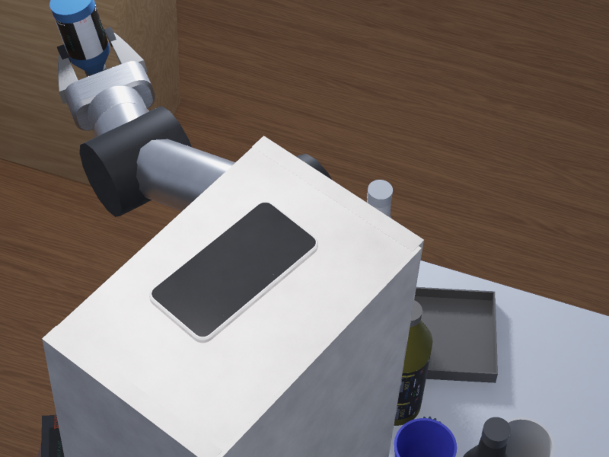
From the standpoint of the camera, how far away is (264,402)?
131.2cm

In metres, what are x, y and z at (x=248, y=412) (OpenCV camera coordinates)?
(-0.047, 0.154, 1.306)

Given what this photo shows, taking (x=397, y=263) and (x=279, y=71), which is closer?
(x=397, y=263)

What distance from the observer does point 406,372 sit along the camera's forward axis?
185.1 centimetres

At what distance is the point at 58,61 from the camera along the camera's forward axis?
6.910 feet

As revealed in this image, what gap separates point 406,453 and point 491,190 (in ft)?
5.104

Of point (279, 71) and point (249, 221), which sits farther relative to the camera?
point (279, 71)

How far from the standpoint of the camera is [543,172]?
11.185ft

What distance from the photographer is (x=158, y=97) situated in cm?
331.2

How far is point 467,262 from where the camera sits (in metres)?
3.258

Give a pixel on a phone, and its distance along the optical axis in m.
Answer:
(233, 272), 1.380 m

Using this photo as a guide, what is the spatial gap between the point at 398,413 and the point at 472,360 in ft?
0.466

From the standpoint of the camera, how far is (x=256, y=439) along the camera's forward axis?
132.8 centimetres

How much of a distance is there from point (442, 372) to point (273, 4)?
186.3cm

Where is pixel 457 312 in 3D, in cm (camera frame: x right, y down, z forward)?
(20.1, 11.1, 205.4)

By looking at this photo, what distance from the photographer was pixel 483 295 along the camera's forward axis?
2.059 meters

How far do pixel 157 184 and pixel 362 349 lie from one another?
1.735 feet

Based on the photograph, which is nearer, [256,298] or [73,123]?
[256,298]
